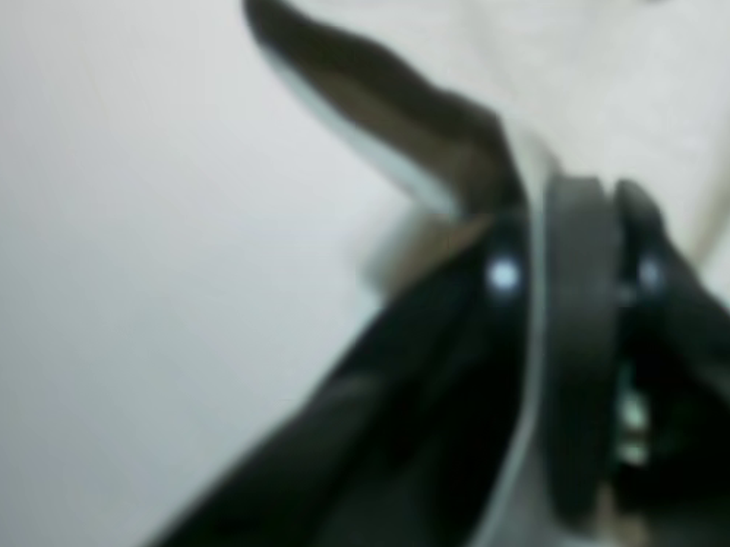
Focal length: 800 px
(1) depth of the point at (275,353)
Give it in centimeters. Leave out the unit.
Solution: 18.5
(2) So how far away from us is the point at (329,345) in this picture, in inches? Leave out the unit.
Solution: 7.1
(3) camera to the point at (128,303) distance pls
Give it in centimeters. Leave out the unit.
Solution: 19.8
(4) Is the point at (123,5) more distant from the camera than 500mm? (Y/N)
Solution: N
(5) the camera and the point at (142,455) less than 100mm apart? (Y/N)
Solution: N
